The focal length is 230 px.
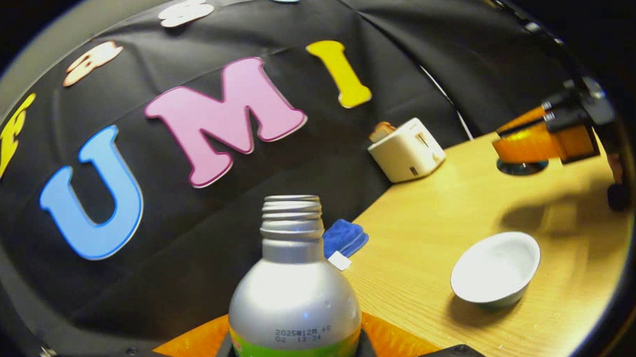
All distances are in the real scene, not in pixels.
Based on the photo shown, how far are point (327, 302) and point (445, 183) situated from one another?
457 mm

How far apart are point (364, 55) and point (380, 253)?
61.7 cm

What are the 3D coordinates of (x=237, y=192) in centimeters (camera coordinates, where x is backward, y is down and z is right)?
(-47.9, 3.2, -18.0)

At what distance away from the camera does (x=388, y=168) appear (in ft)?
2.182

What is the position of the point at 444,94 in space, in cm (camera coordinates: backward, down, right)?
(-58.9, -31.5, 40.2)

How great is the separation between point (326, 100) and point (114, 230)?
656 mm

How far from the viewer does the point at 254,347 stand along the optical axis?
58 mm

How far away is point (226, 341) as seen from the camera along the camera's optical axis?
0.236ft

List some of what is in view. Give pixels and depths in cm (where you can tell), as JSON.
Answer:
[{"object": "wooden table", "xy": [430, 289], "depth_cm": 19.5}, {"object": "water bottle", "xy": [295, 324]}, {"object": "white teacup", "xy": [495, 268]}]

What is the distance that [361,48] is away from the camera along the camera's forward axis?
57.8 cm

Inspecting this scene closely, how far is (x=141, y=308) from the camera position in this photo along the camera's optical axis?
12.29 inches

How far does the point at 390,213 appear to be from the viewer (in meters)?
0.500

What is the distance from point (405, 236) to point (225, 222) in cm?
36.5

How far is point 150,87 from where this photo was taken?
41.6cm

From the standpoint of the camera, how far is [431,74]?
0.570 metres

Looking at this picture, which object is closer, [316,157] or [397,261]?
[397,261]

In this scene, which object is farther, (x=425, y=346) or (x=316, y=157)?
(x=316, y=157)

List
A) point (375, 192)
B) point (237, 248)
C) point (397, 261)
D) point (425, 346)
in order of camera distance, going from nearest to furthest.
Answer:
point (425, 346)
point (397, 261)
point (237, 248)
point (375, 192)
